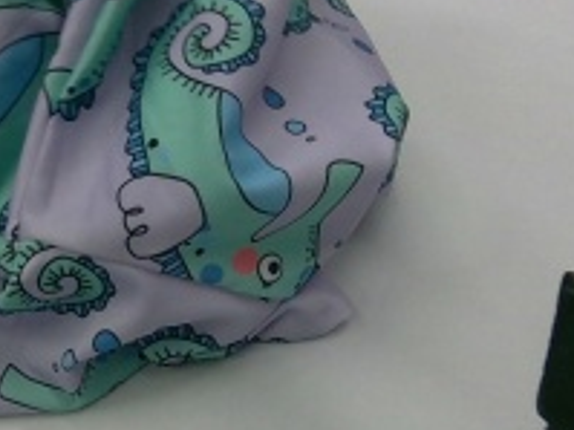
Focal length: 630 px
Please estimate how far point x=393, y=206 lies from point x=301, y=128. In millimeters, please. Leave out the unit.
75

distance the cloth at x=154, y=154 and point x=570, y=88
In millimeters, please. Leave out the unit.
205

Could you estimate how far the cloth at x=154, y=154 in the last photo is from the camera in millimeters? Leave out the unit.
172

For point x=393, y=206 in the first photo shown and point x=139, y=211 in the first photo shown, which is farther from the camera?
point x=393, y=206 in the first photo shown

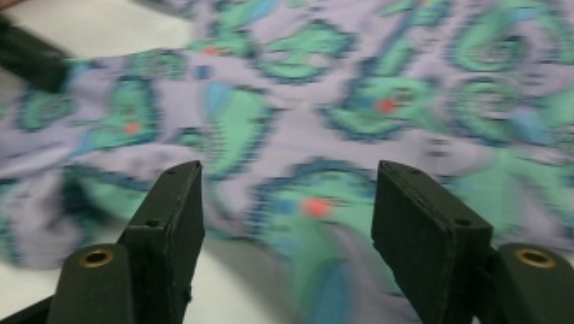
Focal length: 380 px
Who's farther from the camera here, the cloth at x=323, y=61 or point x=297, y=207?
cloth at x=323, y=61

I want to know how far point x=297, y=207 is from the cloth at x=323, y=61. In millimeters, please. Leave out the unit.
120

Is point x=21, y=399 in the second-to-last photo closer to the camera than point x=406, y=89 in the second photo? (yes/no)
yes

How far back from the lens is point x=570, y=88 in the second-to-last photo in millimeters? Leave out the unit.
298

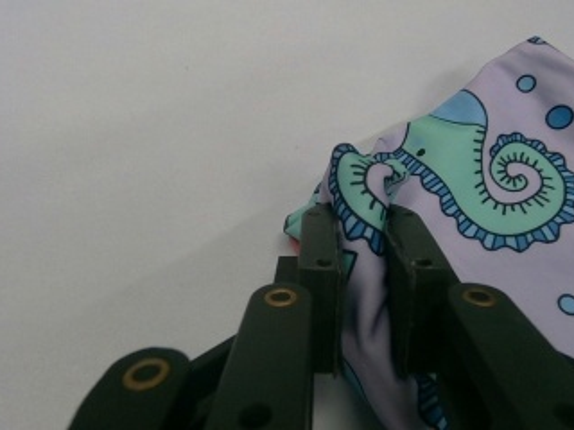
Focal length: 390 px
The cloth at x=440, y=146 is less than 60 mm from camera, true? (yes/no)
no

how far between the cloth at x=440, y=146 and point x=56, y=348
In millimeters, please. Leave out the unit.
110

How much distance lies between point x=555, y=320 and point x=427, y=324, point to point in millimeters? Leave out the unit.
37

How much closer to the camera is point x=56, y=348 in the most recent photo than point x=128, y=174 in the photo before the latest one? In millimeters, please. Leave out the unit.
88

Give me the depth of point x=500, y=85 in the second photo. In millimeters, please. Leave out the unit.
231

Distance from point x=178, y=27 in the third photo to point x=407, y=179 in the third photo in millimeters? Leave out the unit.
110

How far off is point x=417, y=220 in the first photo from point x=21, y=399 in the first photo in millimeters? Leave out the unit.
153

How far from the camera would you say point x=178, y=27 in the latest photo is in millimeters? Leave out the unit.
154

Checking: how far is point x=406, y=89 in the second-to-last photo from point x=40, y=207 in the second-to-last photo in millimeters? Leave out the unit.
210

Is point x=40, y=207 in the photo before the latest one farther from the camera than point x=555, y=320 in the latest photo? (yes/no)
yes

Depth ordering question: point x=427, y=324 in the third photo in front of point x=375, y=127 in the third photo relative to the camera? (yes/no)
yes

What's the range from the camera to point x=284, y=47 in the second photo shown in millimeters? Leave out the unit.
264

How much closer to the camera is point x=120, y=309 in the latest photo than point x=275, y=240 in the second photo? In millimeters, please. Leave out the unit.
66

